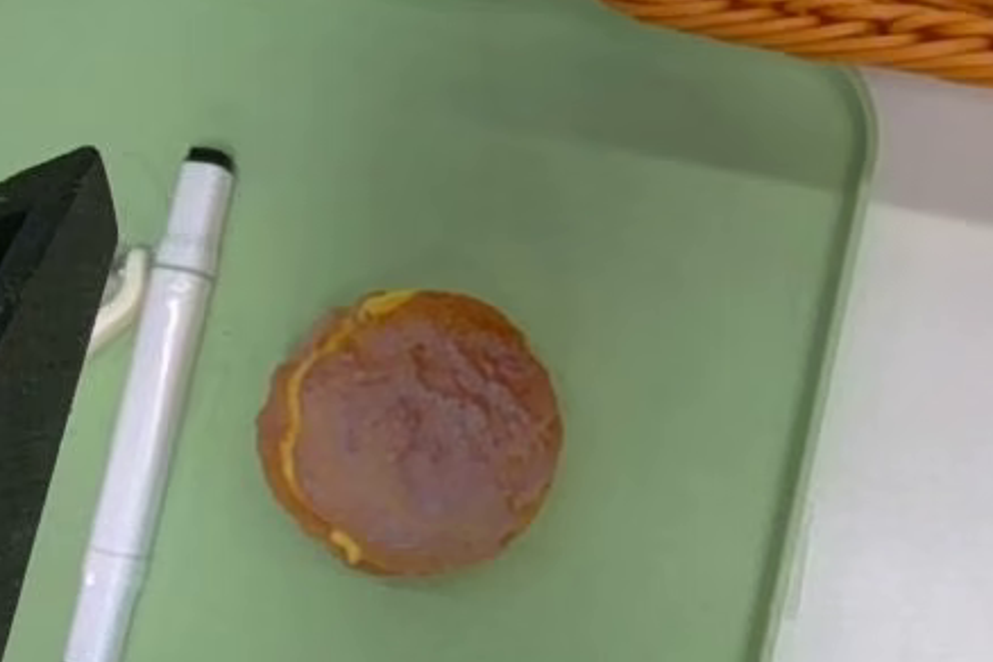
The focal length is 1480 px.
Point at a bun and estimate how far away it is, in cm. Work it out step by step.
Position in the image: (406, 431)
Edges: (321, 539), (513, 325)
Span in pixels = sqrt((513 - 321)^2 + (539 - 325)^2) = 288 px
Real span ≈ 7.1 cm
Distance = focal length * real span / span in pixels = 1480 * 7.1 / 288 = 36.5 cm
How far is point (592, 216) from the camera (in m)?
0.42
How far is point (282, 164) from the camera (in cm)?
44.0
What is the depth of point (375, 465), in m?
0.35
